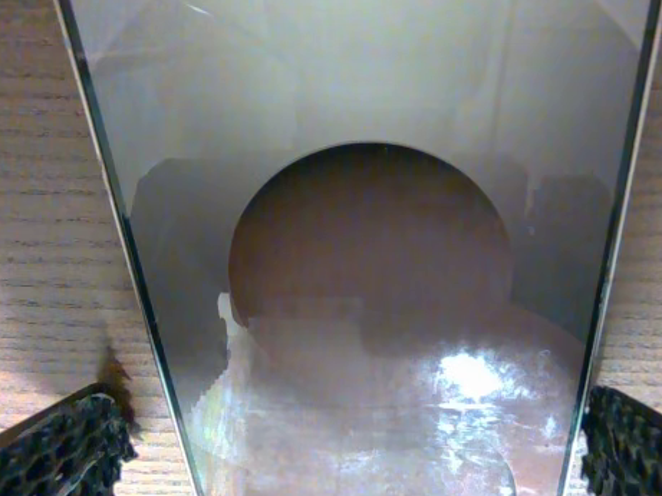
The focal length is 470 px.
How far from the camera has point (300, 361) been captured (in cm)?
8.5

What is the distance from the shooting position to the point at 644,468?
0.073 meters

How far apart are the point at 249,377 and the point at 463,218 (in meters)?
0.048

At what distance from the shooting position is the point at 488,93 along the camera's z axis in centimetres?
6.5

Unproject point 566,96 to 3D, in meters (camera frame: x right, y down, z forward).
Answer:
(0.034, -0.022, 0.065)

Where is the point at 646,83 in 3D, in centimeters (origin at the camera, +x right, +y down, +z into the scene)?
(5.0, -2.6, 6.9)

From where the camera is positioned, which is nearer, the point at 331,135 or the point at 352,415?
the point at 331,135

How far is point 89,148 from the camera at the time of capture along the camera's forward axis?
0.257 feet

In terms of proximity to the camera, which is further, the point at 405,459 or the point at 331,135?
the point at 405,459

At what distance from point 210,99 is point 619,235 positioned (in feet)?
0.237

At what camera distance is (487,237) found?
73 millimetres

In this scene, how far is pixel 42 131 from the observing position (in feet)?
0.254

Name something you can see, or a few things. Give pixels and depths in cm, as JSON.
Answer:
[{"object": "phone", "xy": [364, 247], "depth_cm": 7.5}]

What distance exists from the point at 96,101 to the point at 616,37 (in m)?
0.075

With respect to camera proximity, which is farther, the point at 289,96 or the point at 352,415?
the point at 352,415

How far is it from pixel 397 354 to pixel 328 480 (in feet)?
0.117

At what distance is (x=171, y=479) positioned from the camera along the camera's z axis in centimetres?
10.9

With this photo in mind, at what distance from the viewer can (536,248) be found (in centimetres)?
7.4
